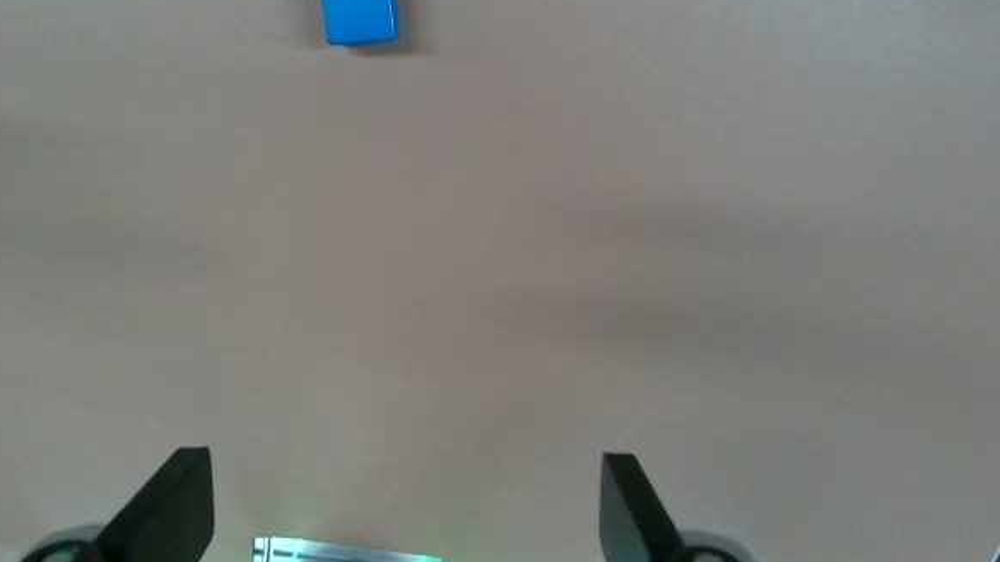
> In the approach direction, what's the distance between the fingertips and the blue block? Reply in plain English.
33.2 centimeters forward.
